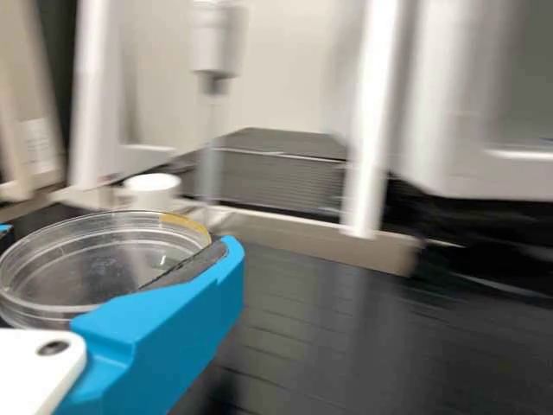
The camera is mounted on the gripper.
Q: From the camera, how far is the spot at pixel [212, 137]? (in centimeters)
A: 34.1 cm.
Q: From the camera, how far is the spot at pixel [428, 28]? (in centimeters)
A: 29.1 cm.
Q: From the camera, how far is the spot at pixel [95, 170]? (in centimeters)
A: 40.9 cm.
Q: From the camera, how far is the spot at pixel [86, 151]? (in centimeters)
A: 40.0 cm.
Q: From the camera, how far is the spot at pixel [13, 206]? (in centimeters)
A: 39.8 cm.
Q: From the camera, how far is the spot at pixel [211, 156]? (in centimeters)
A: 34.5 cm.
